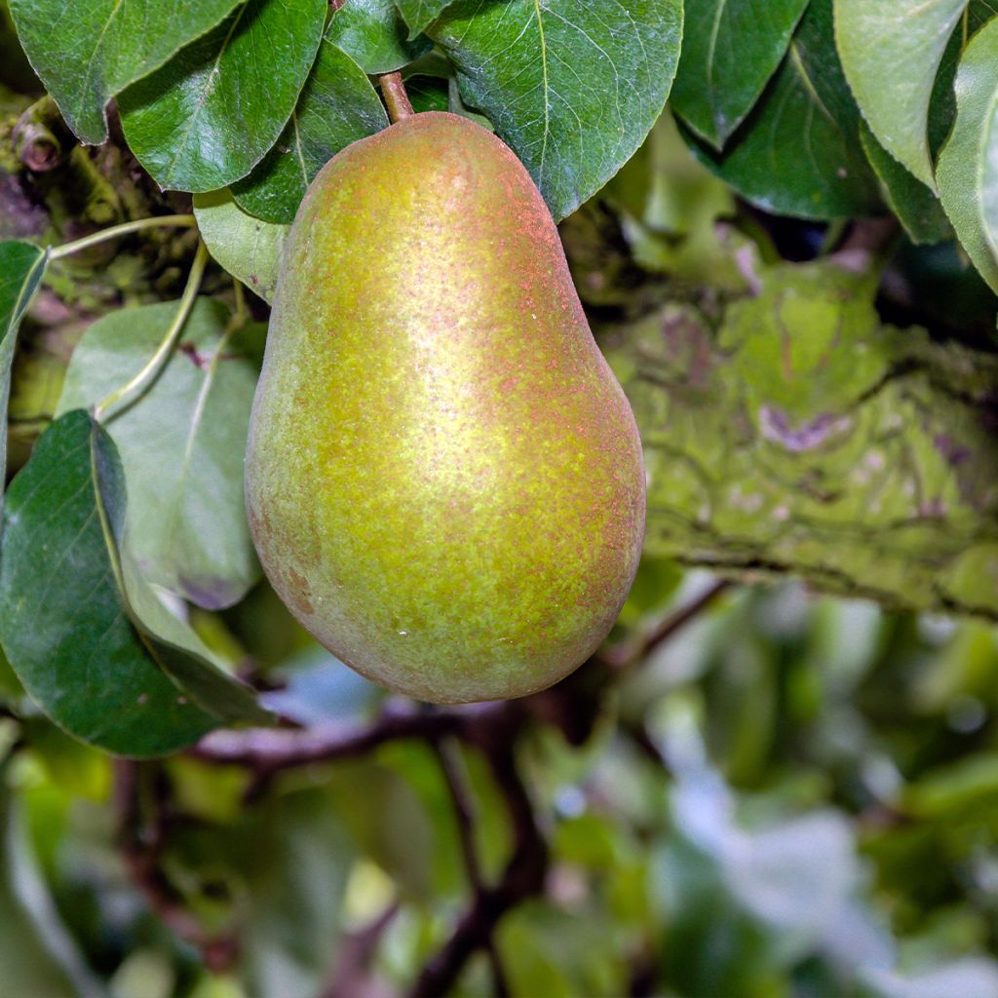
Q1. Counting whichever dimension is longest, which is bigger, the pear at (442, 427) or the leaf stem at (164, 345)?
(A) the pear (B) the leaf stem
A1. A

Q2. the pear at (442, 427) how wide
(A) 1.5 cm (B) 5.9 cm (C) 2.9 cm
A2. B

Q3. The green leaf at (176, 445) or the pear at (442, 427), which one's closer?
(A) the pear (B) the green leaf
A3. A

Q4. I'd like the distance from the camera to the leaf stem at (164, 345).
(A) 34.1 cm (B) 23.8 cm
A4. A

